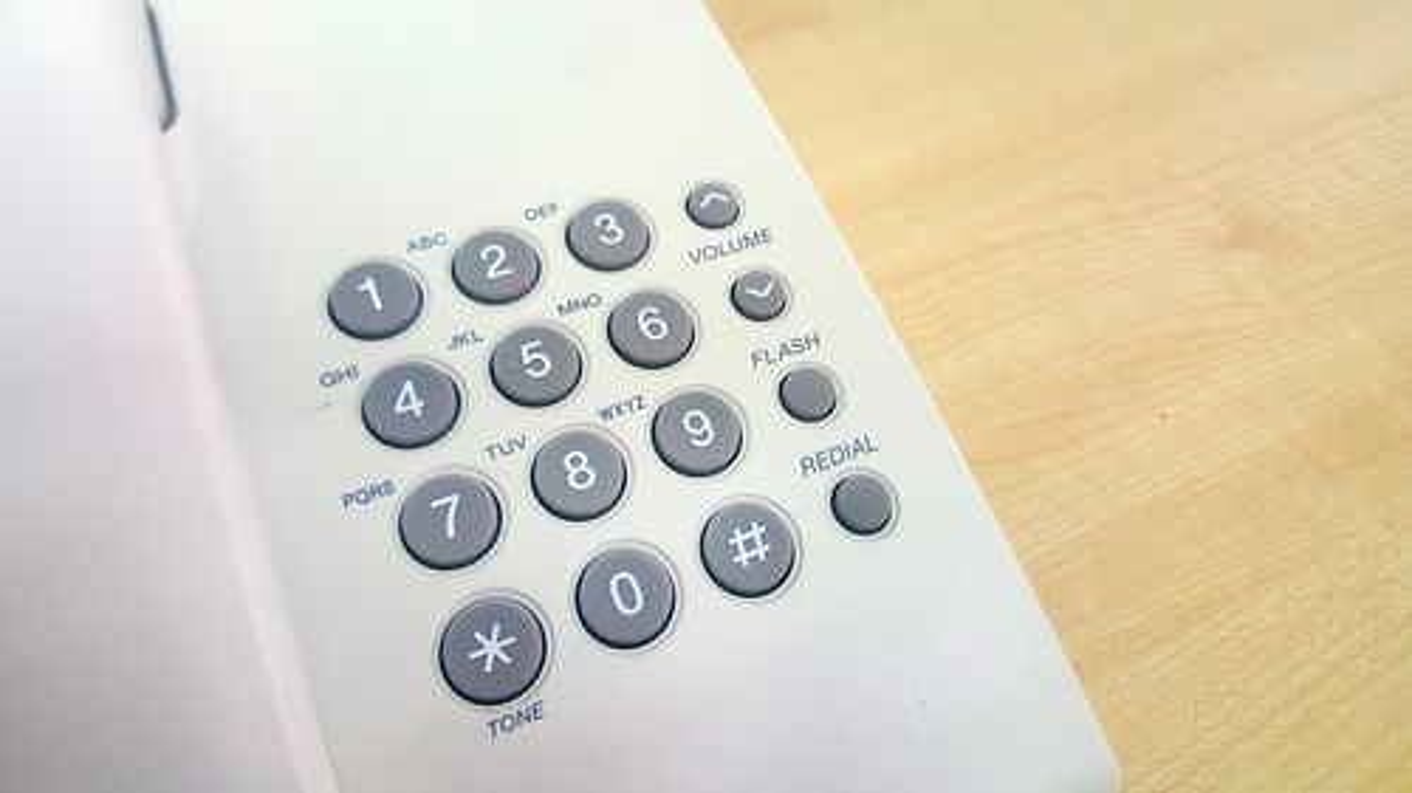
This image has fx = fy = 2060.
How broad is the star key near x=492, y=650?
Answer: 1.3 cm.
